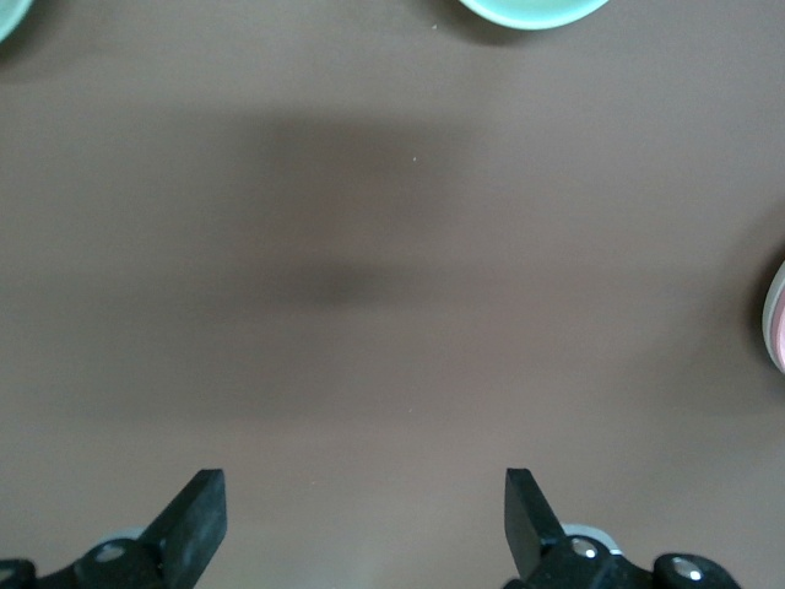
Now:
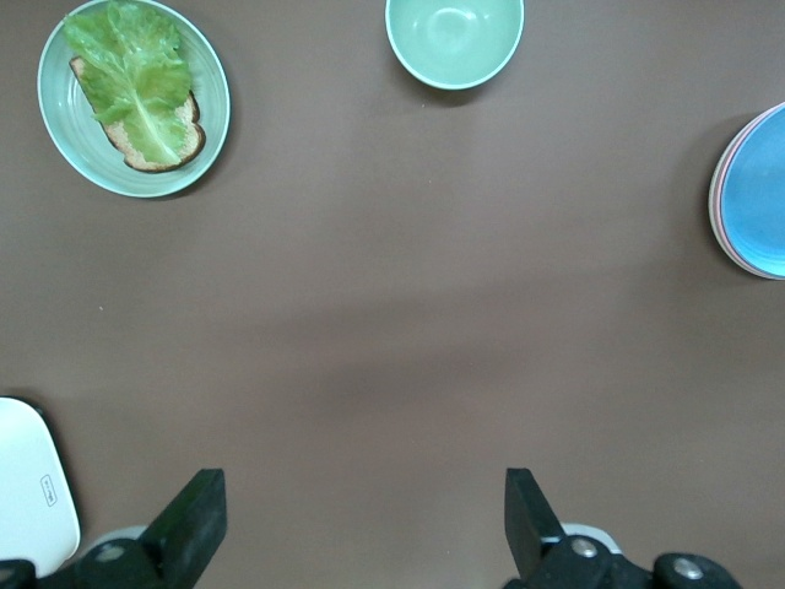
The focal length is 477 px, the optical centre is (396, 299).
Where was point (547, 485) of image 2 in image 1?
[464, 542]
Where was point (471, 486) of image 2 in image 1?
[376, 535]
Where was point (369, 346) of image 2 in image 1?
[275, 373]
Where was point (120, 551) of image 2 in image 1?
on the gripper
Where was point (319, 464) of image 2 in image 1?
hidden
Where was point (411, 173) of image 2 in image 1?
[387, 141]
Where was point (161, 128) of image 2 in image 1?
out of view
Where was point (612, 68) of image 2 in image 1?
[739, 48]
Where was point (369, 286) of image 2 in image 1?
[288, 296]
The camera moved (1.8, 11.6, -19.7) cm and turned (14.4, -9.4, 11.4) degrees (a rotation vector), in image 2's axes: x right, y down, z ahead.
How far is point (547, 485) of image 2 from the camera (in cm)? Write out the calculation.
Match in image 1: (464, 542)
Lens distortion: small
Without the rotation = (464, 542) rotated by (-14.4, 9.4, -11.4) degrees = (641, 705)
Disparity in y = 705 - 485 = 220 px
Pixels from centre = 705 - 299 = 406 px
Depth = (focal length × move down - pixels from centre × move ahead) / disparity = (477 × 11.6 - 406 × (-19.7)) / 220 = (5533.2 - (-7998.2)) / 220 = 13531.4 / 220 = 61.5 cm
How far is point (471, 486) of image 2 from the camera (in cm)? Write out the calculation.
Match in image 1: (376, 535)
Lens distortion: small
Without the rotation = (376, 535) rotated by (-14.4, 9.4, -11.4) degrees = (528, 705)
Disparity in y = 705 - 486 = 219 px
Pixels from centre = 705 - 299 = 406 px
Depth = (focal length × move down - pixels from centre × move ahead) / disparity = (477 × 11.6 - 406 × (-19.7)) / 219 = (5533.2 - (-7998.2)) / 219 = 13531.4 / 219 = 61.8 cm
